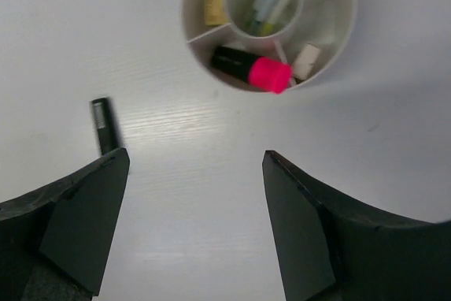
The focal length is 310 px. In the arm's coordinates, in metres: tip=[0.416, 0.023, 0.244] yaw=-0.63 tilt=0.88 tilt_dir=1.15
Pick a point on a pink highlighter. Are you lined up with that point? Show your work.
Pink highlighter: at (266, 73)
Where the gripper would land if lowered vertically: (247, 130)
Gap right in the image: about 0.027 m
Gap up in the image: about 0.054 m
Image right, in the arm's axes = (cos(yaw), sin(yaw)) = (cos(-0.63), sin(-0.63)) = (0.808, -0.589)
Image up, in the arm's axes = (-sin(yaw), cos(yaw)) = (0.589, 0.808)
Move = gap right * image right + gap up * image up = 0.027 * (0.808, -0.589) + 0.054 * (0.589, 0.808) = (0.054, 0.028) m
Target = tip + move = (0.416, 0.023) + (0.054, 0.028) = (0.470, 0.051) m
Distance to move = sqrt(0.054^2 + 0.028^2) = 0.061 m
Lined up (within 0.02 m)? 0.061 >= 0.02, so no
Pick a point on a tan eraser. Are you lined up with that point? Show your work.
Tan eraser: at (303, 65)
Where the gripper would land if lowered vertically: (247, 130)
Gap right in the image: about 0.058 m
Gap up in the image: about 0.062 m
Image right, in the arm's axes = (cos(yaw), sin(yaw)) = (cos(-0.63), sin(-0.63)) = (0.808, -0.589)
Image up, in the arm's axes = (-sin(yaw), cos(yaw)) = (0.589, 0.808)
Move = gap right * image right + gap up * image up = 0.058 * (0.808, -0.589) + 0.062 * (0.589, 0.808) = (0.083, 0.016) m
Target = tip + move = (0.416, 0.023) + (0.083, 0.016) = (0.499, 0.039) m
Distance to move = sqrt(0.083^2 + 0.016^2) = 0.085 m
Lined up (within 0.02 m)? 0.085 >= 0.02, so no
